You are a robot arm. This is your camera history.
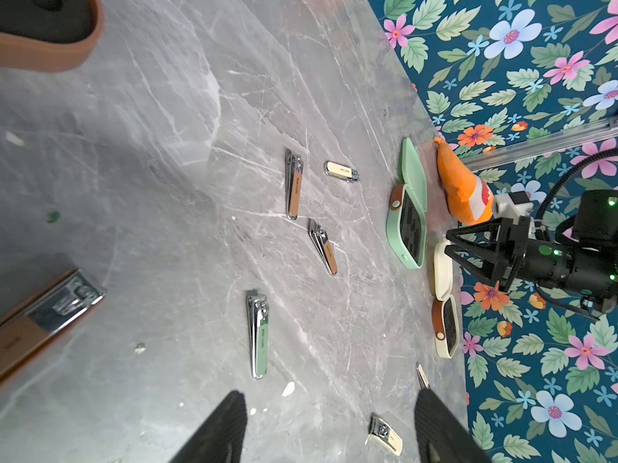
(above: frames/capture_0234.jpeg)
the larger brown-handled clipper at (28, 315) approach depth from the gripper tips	0.022 m
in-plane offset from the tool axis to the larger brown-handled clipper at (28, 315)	Left 0.120 m, up 0.018 m
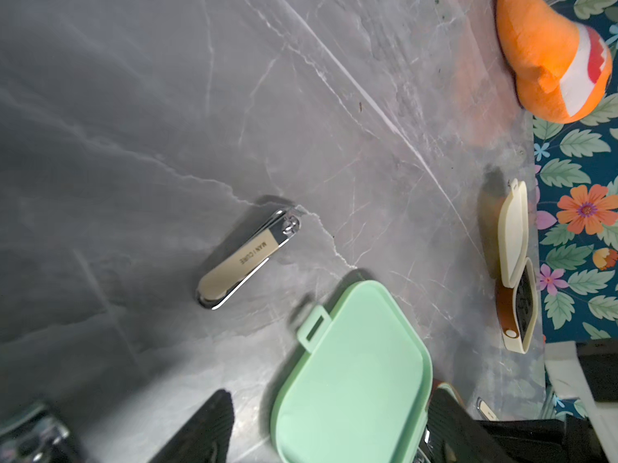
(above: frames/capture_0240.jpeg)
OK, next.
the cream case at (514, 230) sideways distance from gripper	Right 0.216 m
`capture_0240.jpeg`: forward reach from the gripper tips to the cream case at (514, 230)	0.242 m
